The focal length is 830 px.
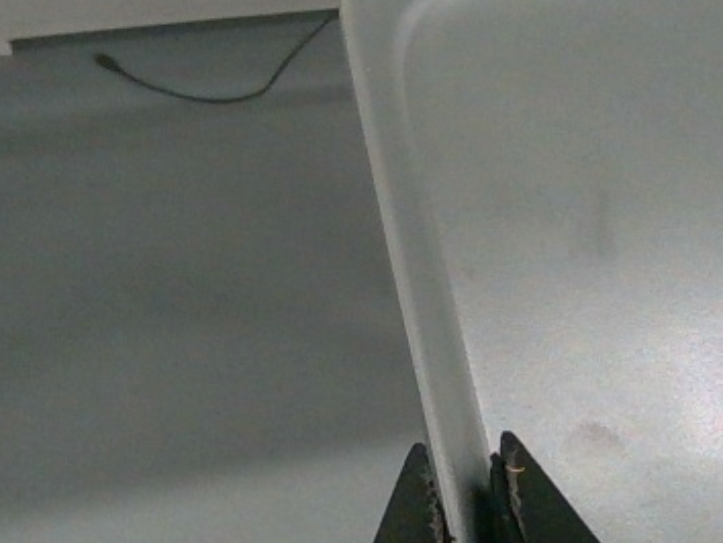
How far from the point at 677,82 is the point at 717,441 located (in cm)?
6.1

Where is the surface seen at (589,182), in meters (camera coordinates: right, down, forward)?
(0.034, -0.013, 0.122)

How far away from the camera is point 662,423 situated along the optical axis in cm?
10.4

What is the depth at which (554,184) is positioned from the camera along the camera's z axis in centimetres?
12.1

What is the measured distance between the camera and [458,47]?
13.7 cm

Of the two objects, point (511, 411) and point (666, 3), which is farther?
point (666, 3)

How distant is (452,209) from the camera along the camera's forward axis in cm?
11.9

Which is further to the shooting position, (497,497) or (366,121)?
(366,121)

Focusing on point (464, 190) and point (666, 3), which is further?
point (666, 3)

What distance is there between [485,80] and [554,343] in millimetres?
47

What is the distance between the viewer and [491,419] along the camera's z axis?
0.341ft

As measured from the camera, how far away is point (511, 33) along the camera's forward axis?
13.8 cm

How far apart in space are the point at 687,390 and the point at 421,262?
39mm

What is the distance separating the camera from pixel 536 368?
107 mm

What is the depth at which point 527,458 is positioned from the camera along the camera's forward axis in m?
0.089

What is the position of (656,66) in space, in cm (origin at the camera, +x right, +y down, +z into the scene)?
(4.9, -3.4, 13.5)

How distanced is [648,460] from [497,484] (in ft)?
0.078
